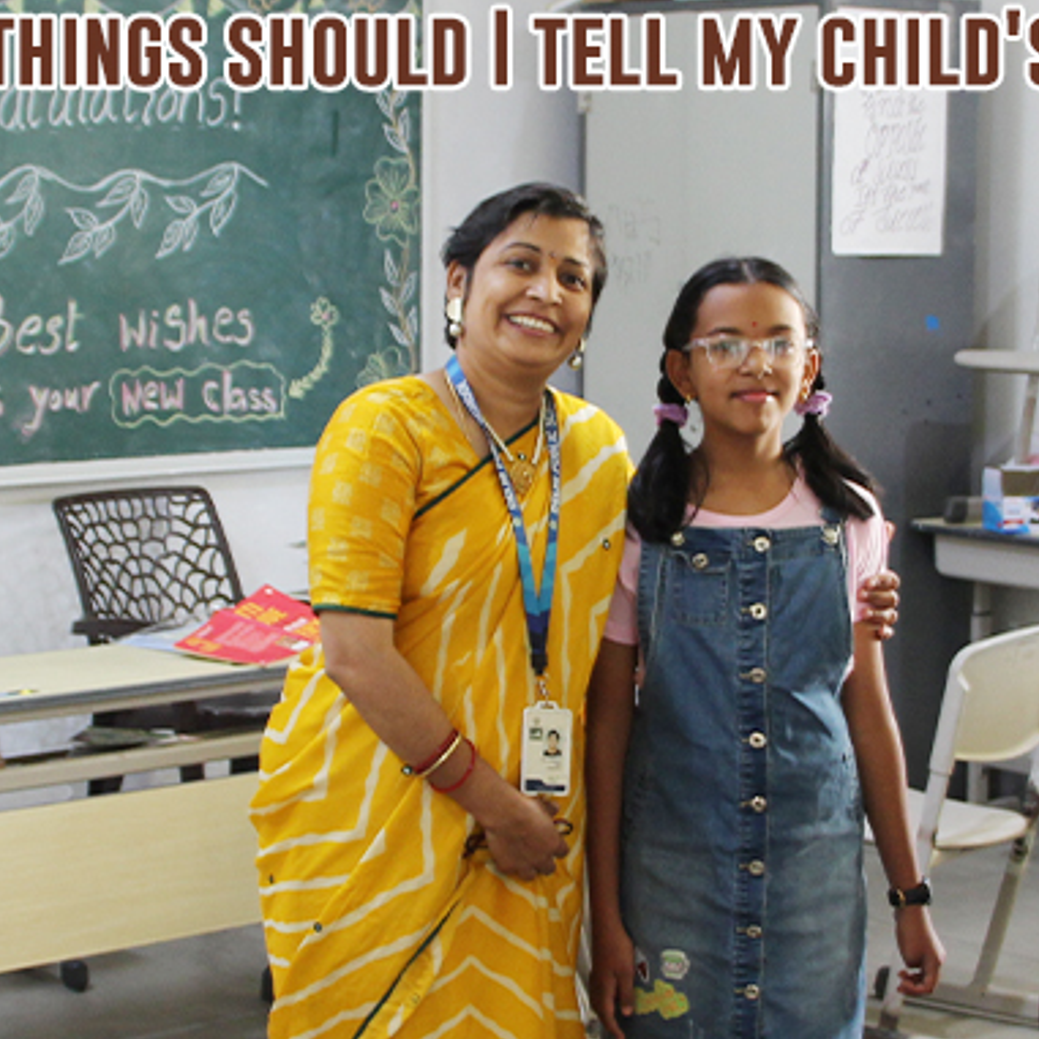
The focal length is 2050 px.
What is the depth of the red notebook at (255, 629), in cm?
400.8
